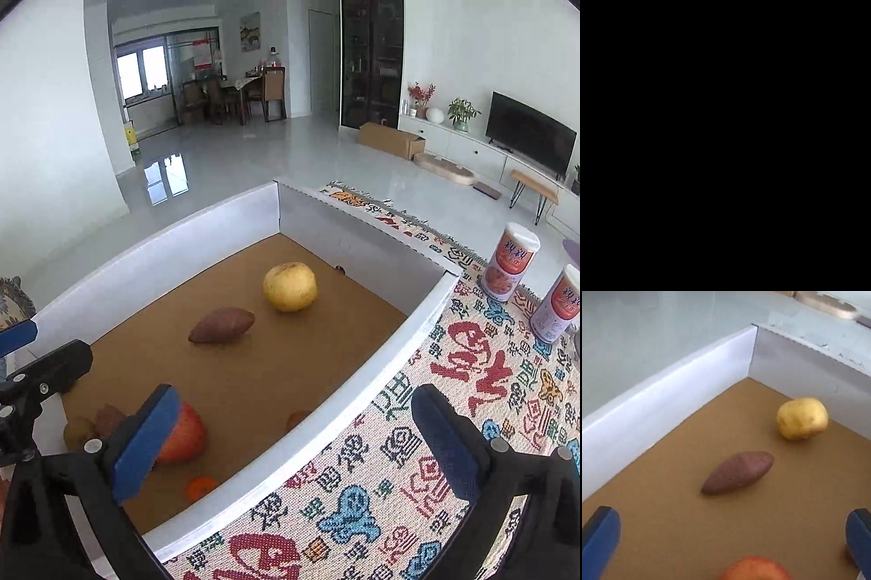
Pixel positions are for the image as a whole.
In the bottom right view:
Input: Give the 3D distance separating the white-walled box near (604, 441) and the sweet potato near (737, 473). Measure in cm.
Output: approx 14.3 cm
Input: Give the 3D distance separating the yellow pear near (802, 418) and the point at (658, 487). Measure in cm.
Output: approx 19.8 cm
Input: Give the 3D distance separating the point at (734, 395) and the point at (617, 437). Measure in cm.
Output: approx 21.5 cm
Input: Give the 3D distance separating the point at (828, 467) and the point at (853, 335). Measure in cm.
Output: approx 208.8 cm
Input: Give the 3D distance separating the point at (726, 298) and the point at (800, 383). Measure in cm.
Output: approx 215.1 cm
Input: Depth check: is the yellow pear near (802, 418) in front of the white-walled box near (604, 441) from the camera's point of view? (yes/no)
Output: no
